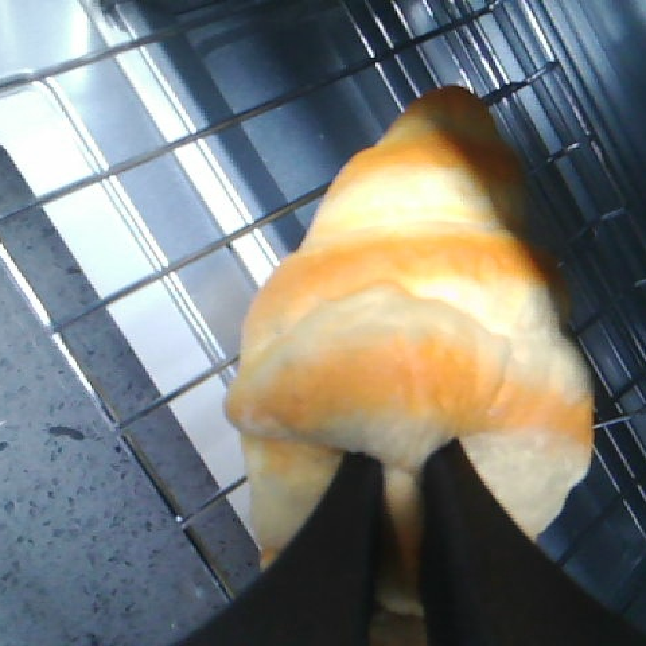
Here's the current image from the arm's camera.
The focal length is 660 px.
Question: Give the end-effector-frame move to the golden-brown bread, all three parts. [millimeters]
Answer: 2 millimeters left, 30 millimeters up and 1 millimeter back

